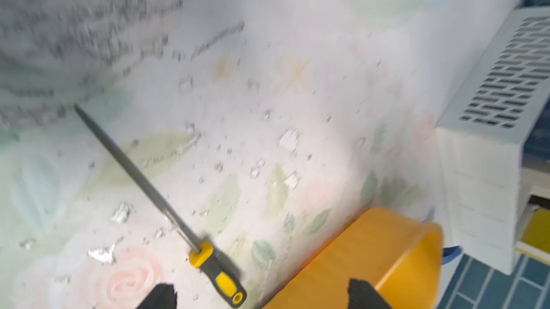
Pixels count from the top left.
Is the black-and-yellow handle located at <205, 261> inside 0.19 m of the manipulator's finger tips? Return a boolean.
True
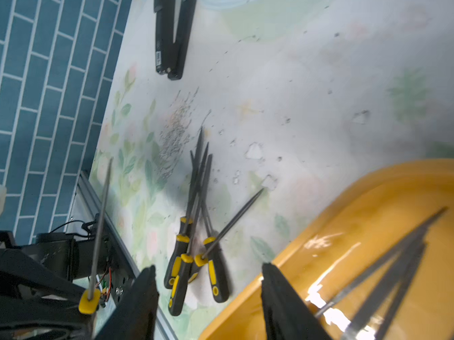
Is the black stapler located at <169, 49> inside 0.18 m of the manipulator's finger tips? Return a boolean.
False
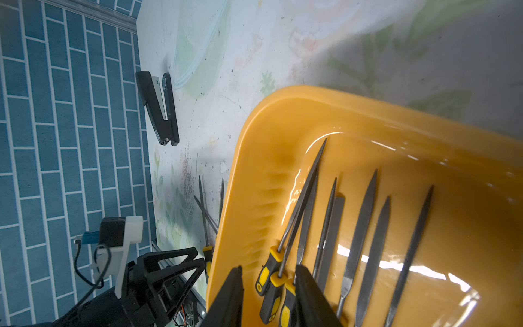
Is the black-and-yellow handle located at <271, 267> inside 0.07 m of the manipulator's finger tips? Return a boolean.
False
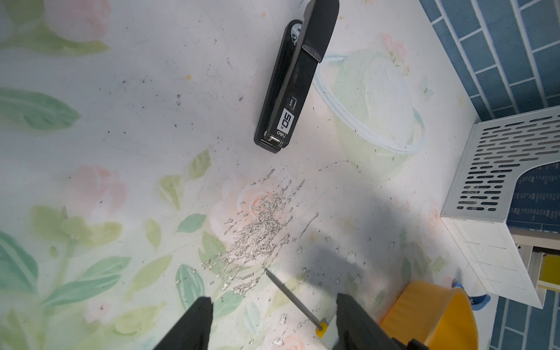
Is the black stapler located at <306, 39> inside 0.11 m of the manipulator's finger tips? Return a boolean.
False
